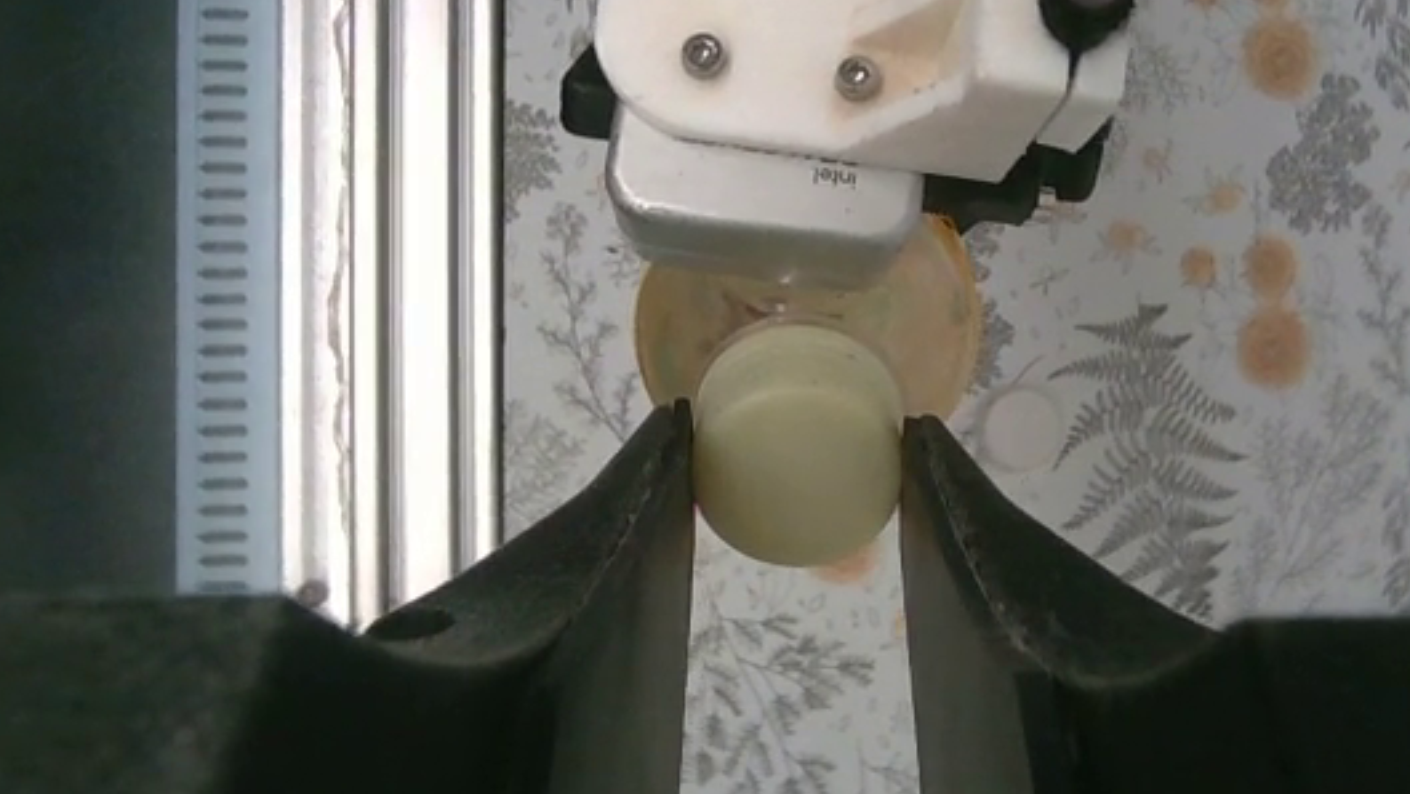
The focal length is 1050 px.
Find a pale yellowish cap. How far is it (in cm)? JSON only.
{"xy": [795, 408], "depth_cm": 13.9}
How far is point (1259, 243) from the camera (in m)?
0.525
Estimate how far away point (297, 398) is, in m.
0.444
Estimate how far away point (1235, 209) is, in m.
0.523
